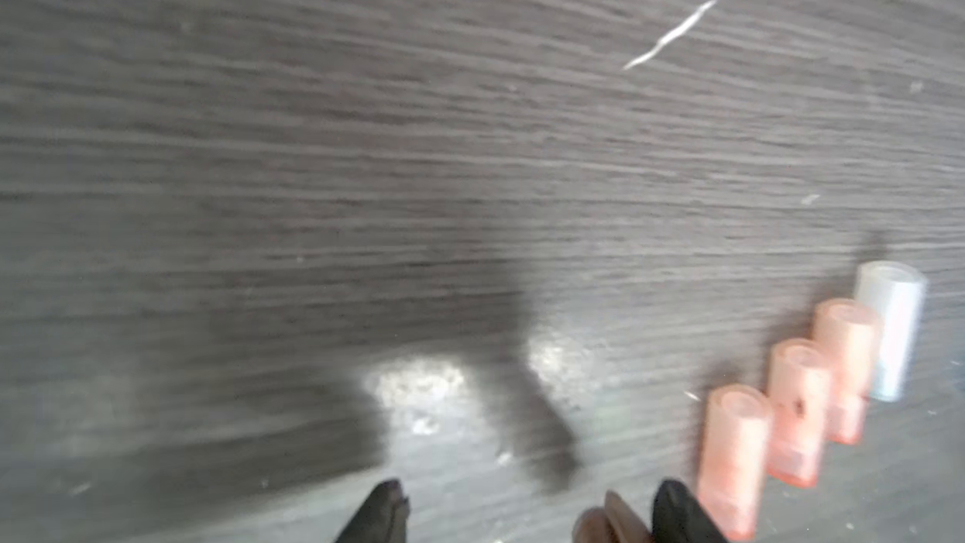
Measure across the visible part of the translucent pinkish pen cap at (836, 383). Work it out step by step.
True size ≈ 3.6 cm
Edge pixels: (828, 436), (851, 300)
Size in pixels = √((851 − 828)² + (436 − 300)²) = 138 px
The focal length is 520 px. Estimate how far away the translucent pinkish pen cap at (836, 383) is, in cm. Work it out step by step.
Depth = focal length × true size / size in pixels = 520 × 3.6 / 138 = 13.6 cm
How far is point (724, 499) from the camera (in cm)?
13.9
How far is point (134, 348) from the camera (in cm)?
8.1
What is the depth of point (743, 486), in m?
0.14
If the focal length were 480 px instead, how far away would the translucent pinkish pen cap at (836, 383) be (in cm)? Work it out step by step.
Depth = focal length × true size / size in pixels = 480 × 3.6 / 138 = 12.5 cm
